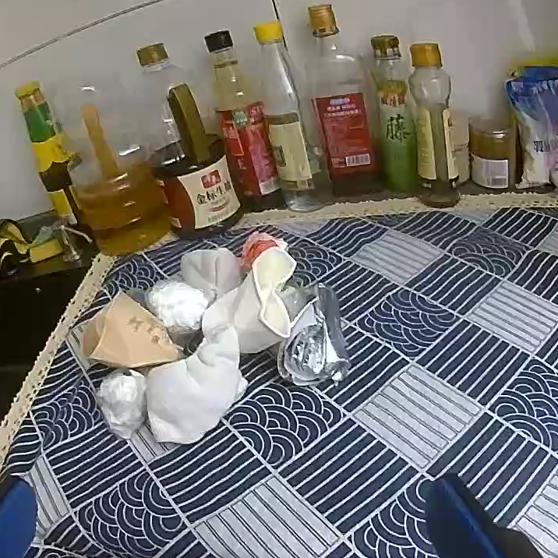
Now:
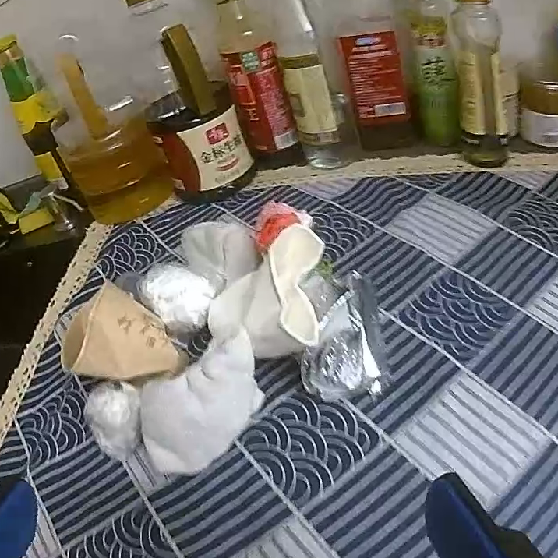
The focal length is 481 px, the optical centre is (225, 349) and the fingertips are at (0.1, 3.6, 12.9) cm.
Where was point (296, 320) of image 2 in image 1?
[273, 318]
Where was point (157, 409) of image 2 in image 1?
[160, 389]
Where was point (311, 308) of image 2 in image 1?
[285, 310]
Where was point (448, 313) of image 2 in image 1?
[399, 321]
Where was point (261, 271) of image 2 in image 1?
[246, 283]
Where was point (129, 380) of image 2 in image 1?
[137, 368]
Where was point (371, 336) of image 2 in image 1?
[333, 332]
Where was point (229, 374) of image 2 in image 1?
[220, 360]
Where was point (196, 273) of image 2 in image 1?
[192, 287]
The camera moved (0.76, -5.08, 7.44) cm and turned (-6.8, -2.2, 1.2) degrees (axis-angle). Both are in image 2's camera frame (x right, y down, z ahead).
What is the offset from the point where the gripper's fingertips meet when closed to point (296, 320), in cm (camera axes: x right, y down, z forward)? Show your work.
In image 1: (273, 318)
Lens distortion: small
Corrected for the turn = (273, 318) rotated by (6.8, 2.2, -1.2) degrees = (291, 258)
Parallax in y = 258 - 320 = -62 px
Pixels from centre = 258 - 349 = -91 px
Depth = (focal length * move down - pixels from centre * move ahead) / parallax = (481 * (-5.08) - (-91) * 7.44) / (-62) = (-2443.48 - (-677.04)) / (-62) = -1766.44 / (-62) = 28.5 cm
Right of the camera = (x - centre x) * depth / focal length = (296 - 225) * 28.5 / 481 = 4.2 cm
Down from the camera = (y - centre y) * depth / focal length = (320 - 349) * 28.5 / 481 = -1.7 cm
From the fingertips = (right, down, depth) - fingertips = (4.2, -1.7, 28.5) - (0.1, 3.6, 12.9) = (4.1, -5.3, 15.6) cm
If I closed now, would that point be between the fingertips? no
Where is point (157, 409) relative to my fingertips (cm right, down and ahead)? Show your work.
In image 1: (160, 389)
Lens distortion: small
Corrected for the turn = (160, 389) rotated by (6.8, 2.2, -1.2) degrees = (179, 333)
Parallax in y = 333 - 409 = -76 px
Pixels from centre = 333 - 349 = -16 px
Depth = (focal length * move down - pixels from centre * move ahead) / parallax = (481 * (-5.08) - (-16) * 7.44) / (-76) = (-2443.48 - (-119.04)) / (-76) = -2324.44 / (-76) = 30.6 cm
Right of the camera = (x - centre x) * depth / focal length = (157 - 225) * 30.6 / 481 = -4.3 cm
Down from the camera = (y - centre y) * depth / focal length = (409 - 349) * 30.6 / 481 = 3.8 cm
From the fingertips = (right, down, depth) - fingertips = (-4.3, 3.8, 30.6) - (0.1, 3.6, 12.9) = (-4.4, 0.2, 17.7) cm
If I closed now, would that point be between the fingertips? no
